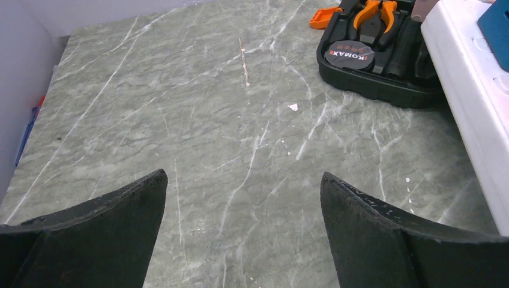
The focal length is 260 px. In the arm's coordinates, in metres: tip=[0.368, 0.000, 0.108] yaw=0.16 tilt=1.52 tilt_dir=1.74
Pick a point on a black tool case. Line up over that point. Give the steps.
Black tool case: at (410, 91)
Going straight down, the gripper lands at: (260, 229)
Error right in the picture ≈ 0.157 m
Error up in the picture ≈ 0.128 m
Picture right, in the arm's axes = (cos(yaw), sin(yaw)) = (cos(0.16), sin(0.16)) = (0.987, 0.159)
Picture up, in the arm's axes = (-sin(yaw), cos(yaw)) = (-0.159, 0.987)
Move = error right * picture right + error up * picture up = 0.157 * (0.987, 0.159) + 0.128 * (-0.159, 0.987) = (0.135, 0.151) m
New position = tip + move = (0.368, 0.000) + (0.135, 0.151) = (0.503, 0.151) m
Length of the move = sqrt(0.135^2 + 0.151^2) = 0.203 m
Lined up before the move (within 0.02 m)? 0.203 >= 0.02, so no
